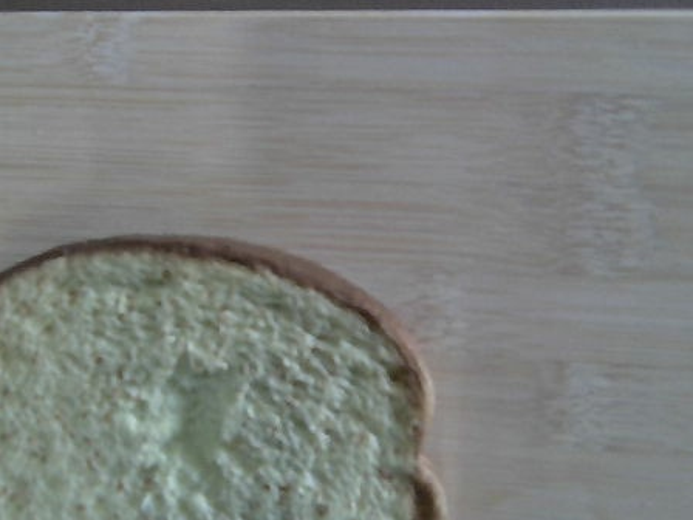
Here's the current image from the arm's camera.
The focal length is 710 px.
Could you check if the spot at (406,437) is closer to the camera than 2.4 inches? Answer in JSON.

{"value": false}

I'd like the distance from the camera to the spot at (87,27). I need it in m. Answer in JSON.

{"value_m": 0.161}

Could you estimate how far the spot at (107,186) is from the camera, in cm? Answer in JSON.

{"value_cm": 16.6}

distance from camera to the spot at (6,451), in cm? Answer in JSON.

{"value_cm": 15.5}

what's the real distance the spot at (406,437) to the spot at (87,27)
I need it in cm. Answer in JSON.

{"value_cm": 11.6}

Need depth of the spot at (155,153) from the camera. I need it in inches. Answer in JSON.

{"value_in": 6.5}

